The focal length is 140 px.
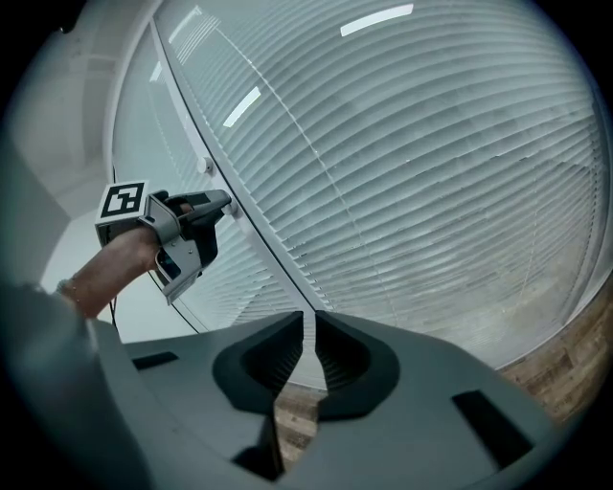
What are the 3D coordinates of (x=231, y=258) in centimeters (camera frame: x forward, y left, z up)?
(37.3, 21.1, -4.1)

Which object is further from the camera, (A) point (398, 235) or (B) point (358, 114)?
(A) point (398, 235)

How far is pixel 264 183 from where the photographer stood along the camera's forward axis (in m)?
0.242

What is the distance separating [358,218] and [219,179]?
0.262 meters

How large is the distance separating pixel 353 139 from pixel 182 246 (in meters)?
0.267

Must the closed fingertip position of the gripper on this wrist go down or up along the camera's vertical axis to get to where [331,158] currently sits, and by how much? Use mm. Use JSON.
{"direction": "up", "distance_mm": 177}

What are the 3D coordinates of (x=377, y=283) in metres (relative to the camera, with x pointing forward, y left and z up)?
(0.252, -0.133, -0.075)

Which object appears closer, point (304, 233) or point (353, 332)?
point (353, 332)

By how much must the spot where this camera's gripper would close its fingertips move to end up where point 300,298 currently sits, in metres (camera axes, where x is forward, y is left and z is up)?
(0.202, 0.009, -0.067)

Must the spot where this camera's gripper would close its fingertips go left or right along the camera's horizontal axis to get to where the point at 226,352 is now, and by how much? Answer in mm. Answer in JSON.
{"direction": "left", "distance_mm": 28}

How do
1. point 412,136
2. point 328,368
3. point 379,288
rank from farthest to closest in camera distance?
1. point 379,288
2. point 412,136
3. point 328,368

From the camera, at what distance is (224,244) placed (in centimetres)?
35.7

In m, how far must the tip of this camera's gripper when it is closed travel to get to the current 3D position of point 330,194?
0.173

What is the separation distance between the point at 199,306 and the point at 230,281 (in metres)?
0.543

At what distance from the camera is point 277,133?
0.641ft

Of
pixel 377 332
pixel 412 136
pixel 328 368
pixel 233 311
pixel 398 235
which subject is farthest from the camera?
pixel 233 311

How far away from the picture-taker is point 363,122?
15.3cm

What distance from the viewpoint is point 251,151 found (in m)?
0.223

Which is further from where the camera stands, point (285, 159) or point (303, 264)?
point (303, 264)

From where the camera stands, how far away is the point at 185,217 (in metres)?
0.166

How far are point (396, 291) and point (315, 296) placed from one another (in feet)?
0.555

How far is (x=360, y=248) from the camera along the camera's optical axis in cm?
23.5

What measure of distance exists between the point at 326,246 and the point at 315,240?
2.1cm

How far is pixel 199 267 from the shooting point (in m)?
0.160

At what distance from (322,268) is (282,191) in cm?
16.1

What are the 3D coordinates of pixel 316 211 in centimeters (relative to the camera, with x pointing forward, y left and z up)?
(23.3, -1.5, 5.4)

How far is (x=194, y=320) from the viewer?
911mm
